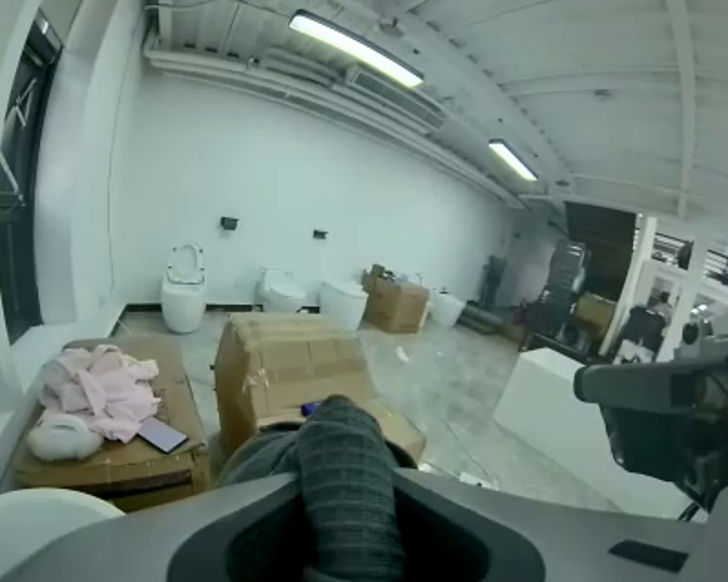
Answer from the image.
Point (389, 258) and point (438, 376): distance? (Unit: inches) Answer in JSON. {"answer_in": 83.4}
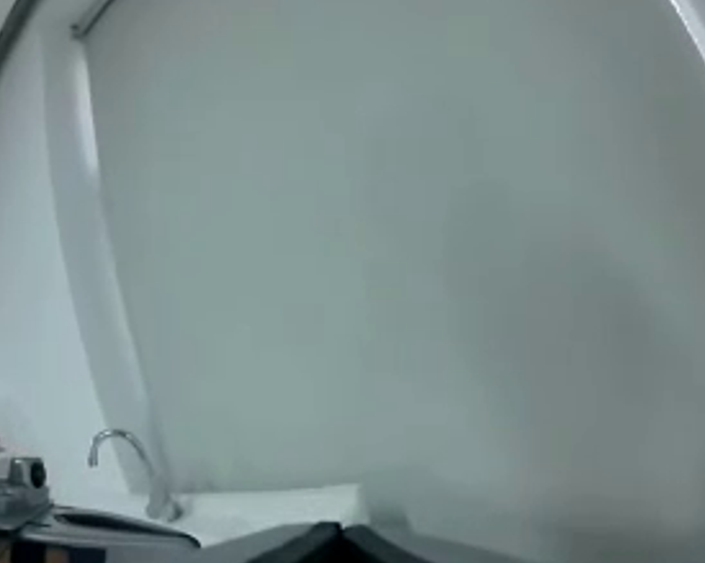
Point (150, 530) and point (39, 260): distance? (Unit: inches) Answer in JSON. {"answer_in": 51.6}
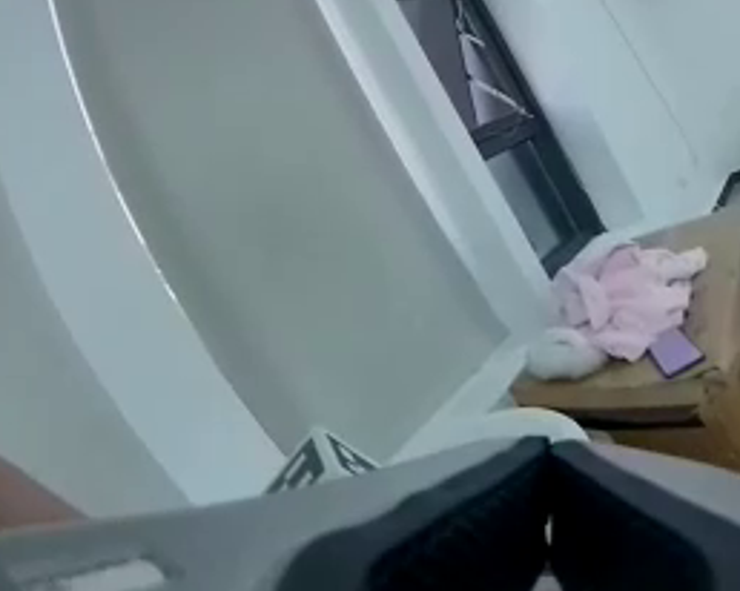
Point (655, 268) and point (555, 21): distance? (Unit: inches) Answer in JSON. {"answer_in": 56.1}
